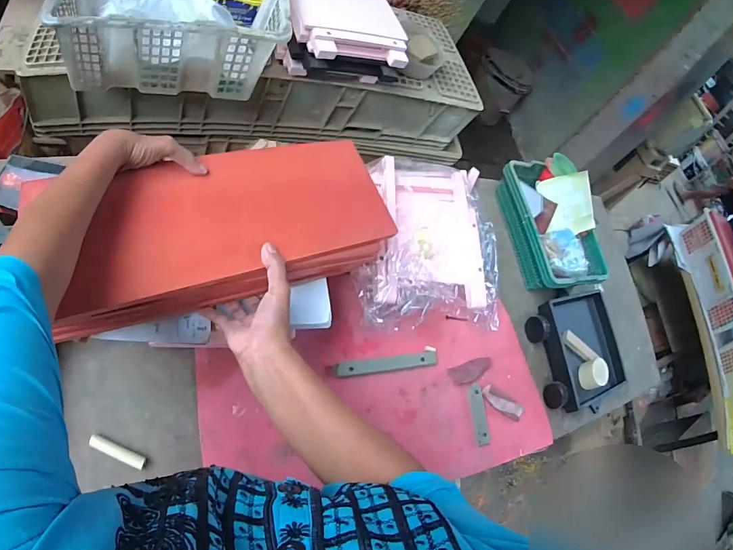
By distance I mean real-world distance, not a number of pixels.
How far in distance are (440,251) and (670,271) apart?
1770 millimetres

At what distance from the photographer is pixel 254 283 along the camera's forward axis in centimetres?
42.6

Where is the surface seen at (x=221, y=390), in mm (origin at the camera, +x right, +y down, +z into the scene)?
(-201, 165, 548)

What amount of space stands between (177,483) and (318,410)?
0.145 m

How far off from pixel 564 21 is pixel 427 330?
188.3 centimetres

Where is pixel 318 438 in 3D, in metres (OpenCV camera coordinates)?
(-0.041, 0.148, 0.356)

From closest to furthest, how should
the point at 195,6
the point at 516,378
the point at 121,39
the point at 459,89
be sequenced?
the point at 121,39
the point at 195,6
the point at 516,378
the point at 459,89

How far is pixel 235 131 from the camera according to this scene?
80.4 centimetres

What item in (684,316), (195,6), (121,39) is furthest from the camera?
(684,316)

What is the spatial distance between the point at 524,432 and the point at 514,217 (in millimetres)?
438

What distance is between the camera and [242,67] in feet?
1.757

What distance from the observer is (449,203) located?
0.741 metres

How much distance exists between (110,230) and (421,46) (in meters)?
0.731

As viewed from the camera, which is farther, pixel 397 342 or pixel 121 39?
pixel 397 342

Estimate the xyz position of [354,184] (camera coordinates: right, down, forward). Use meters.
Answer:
(-0.015, -0.119, 0.543)

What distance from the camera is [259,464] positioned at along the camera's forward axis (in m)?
0.511

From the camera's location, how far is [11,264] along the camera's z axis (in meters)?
0.209

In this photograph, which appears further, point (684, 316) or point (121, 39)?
point (684, 316)

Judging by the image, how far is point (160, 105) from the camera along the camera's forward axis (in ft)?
2.201

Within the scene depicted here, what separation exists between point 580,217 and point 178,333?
0.823 meters

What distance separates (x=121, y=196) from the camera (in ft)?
1.193

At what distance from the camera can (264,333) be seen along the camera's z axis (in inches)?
15.19
